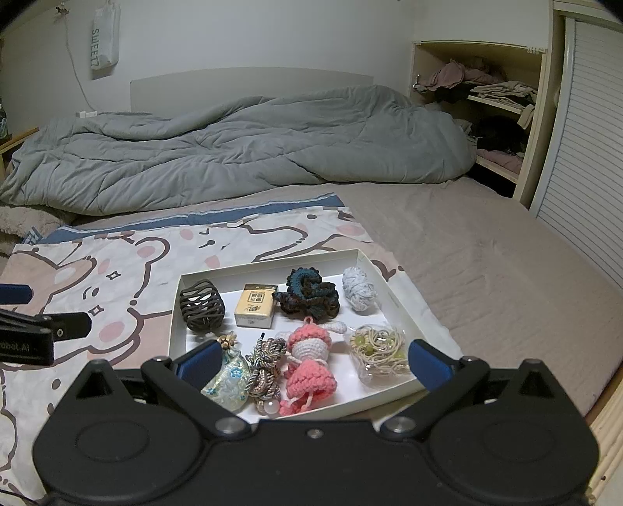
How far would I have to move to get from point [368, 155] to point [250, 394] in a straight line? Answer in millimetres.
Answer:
845 millimetres
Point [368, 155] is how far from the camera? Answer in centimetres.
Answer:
91.5 centimetres
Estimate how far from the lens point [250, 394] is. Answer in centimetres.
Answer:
30.4 centimetres
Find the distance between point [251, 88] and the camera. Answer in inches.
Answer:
42.4 inches
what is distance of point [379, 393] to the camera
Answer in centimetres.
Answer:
28.0 centimetres
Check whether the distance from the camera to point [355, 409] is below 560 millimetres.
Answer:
Yes
